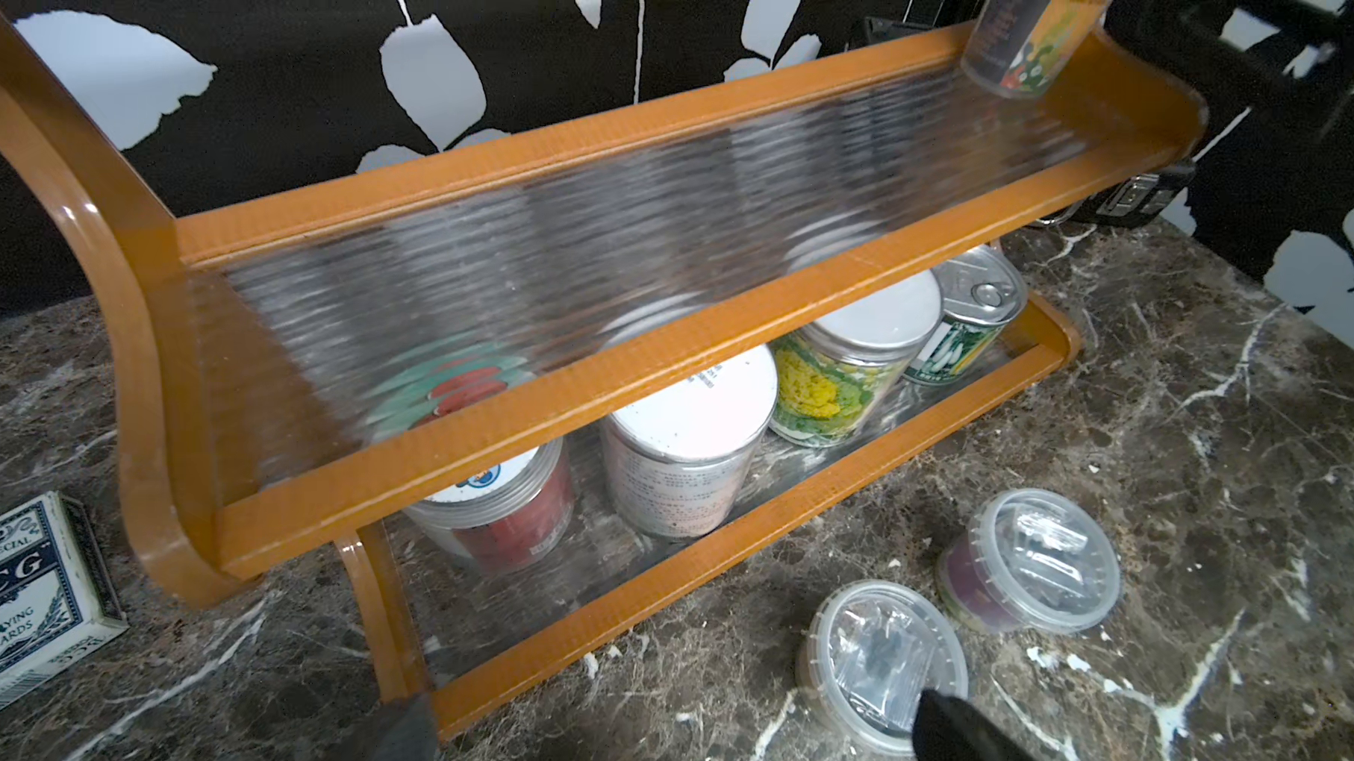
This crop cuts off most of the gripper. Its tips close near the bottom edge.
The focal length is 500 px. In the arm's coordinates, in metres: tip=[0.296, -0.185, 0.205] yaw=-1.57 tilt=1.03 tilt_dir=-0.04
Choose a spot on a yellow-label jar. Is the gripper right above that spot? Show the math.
Yellow-label jar: pixel (834, 378)
Going straight down, the gripper lands at: (647, 752)
Error right in the image ≈ 0.093 m
Error up in the image ≈ 0.160 m
Image right, in the arm's axes = (cos(yaw), sin(yaw)) = (cos(-1.57), sin(-1.57)) = (0.001, -1.000)
Image up, in the arm's axes = (-sin(yaw), cos(yaw)) = (1.000, 0.001)
Move = error right × image right + error up × image up = 0.093 × (0.001, -1.000) + 0.160 × (1.000, 0.001) = (0.160, -0.093) m
New position = tip + move = (0.296, -0.185) + (0.160, -0.093) = (0.456, -0.278) m
Distance to move = √(0.160² + (-0.093)²) = 0.185 m
Lined up (within 0.02 m)? 0.185 ≥ 0.02, so no
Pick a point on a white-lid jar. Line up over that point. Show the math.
White-lid jar: pixel (689, 456)
Going straight down, the gripper lands at: (647, 752)
Error right in the image ≈ 0.012 m
Error up in the image ≈ 0.098 m
Image right, in the arm's axes = (cos(yaw), sin(yaw)) = (cos(-1.57), sin(-1.57)) = (0.001, -1.000)
Image up, in the arm's axes = (-sin(yaw), cos(yaw)) = (1.000, 0.001)
Move = error right × image right + error up × image up = 0.012 × (0.001, -1.000) + 0.098 × (1.000, 0.001) = (0.098, -0.012) m
New position = tip + move = (0.296, -0.185) + (0.098, -0.012) = (0.394, -0.197) m
Distance to move = √(0.098² + (-0.012)²) = 0.099 m
Lined up before moving (within 0.02 m)? 0.099 ≥ 0.02, so no
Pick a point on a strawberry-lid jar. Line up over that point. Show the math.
Strawberry-lid jar: pixel (513, 520)
Going straight down, the gripper lands at: (647, 752)
Error right in the image ≈ -0.065 m
Error up in the image ≈ 0.083 m
Image right, in the arm's axes = (cos(yaw), sin(yaw)) = (cos(-1.57), sin(-1.57)) = (0.001, -1.000)
Image up, in the arm's axes = (-sin(yaw), cos(yaw)) = (1.000, 0.001)
Move = error right × image right + error up × image up = -0.065 × (0.001, -1.000) + 0.083 × (1.000, 0.001) = (0.083, 0.065) m
New position = tip + move = (0.296, -0.185) + (0.083, 0.065) = (0.379, -0.120) m
Distance to move = √(0.083² + 0.065²) = 0.105 m
Lined up before moving (within 0.02 m)? 0.105 ≥ 0.02, so no
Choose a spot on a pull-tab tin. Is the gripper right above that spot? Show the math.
Pull-tab tin: pixel (972, 311)
Going straight down, the gripper lands at: (647, 752)
Error right in the image ≈ 0.196 m
Error up in the image ≈ 0.222 m
Image right, in the arm's axes = (cos(yaw), sin(yaw)) = (cos(-1.57), sin(-1.57)) = (0.001, -1.000)
Image up, in the arm's axes = (-sin(yaw), cos(yaw)) = (1.000, 0.001)
Move = error right × image right + error up × image up = 0.196 × (0.001, -1.000) + 0.222 × (1.000, 0.001) = (0.222, -0.196) m
New position = tip + move = (0.296, -0.185) + (0.222, -0.196) = (0.518, -0.381) m
Distance to move = √(0.222² + (-0.196)²) = 0.296 m
Lined up (within 0.02 m)? 0.296 ≥ 0.02, so no
